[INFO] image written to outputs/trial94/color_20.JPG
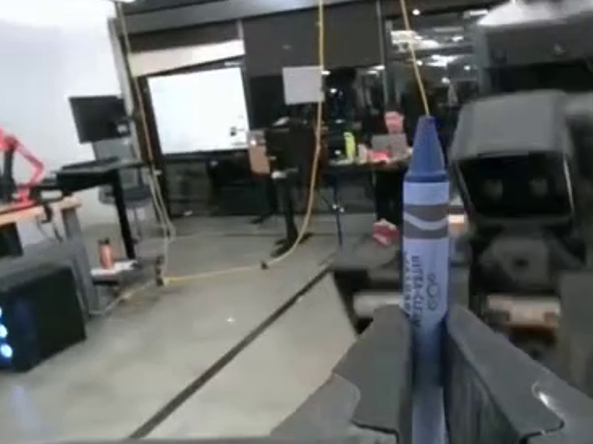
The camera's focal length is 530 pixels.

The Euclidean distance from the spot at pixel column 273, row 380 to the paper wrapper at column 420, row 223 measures 8.4 feet.
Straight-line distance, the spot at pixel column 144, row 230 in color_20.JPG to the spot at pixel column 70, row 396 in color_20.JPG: 8.5 feet.
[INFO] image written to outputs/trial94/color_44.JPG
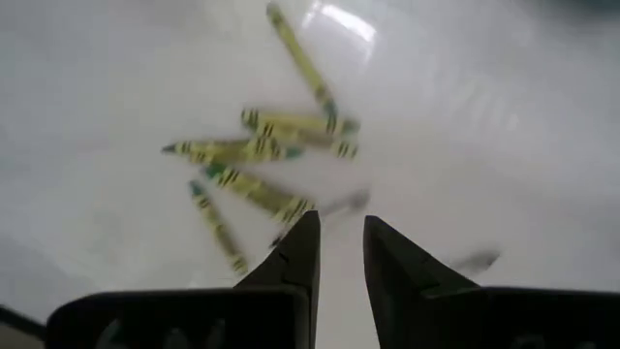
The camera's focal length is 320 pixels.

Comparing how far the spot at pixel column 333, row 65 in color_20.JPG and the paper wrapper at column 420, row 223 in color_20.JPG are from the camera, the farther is the spot at pixel column 333, row 65 in color_20.JPG.
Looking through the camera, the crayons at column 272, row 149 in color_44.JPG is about 0.8 feet away.
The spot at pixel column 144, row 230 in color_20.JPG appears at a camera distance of 16.8 feet.
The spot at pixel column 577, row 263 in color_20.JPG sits 0.7 feet from the camera.
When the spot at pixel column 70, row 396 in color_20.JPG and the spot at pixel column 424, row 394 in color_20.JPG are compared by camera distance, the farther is the spot at pixel column 70, row 396 in color_20.JPG.
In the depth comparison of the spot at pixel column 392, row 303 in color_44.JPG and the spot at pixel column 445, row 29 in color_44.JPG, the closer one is the spot at pixel column 392, row 303 in color_44.JPG.
